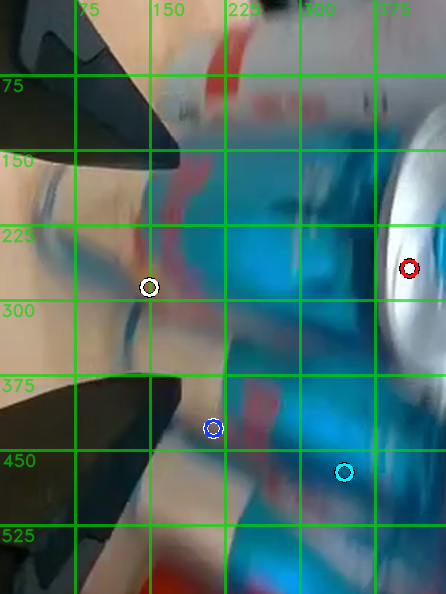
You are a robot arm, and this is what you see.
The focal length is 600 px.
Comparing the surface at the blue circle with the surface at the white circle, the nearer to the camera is the surface at the white circle.
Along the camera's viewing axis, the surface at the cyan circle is 6 inches out.
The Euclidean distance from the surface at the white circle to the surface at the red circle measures 3 inches.
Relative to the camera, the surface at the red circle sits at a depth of 4 inches.
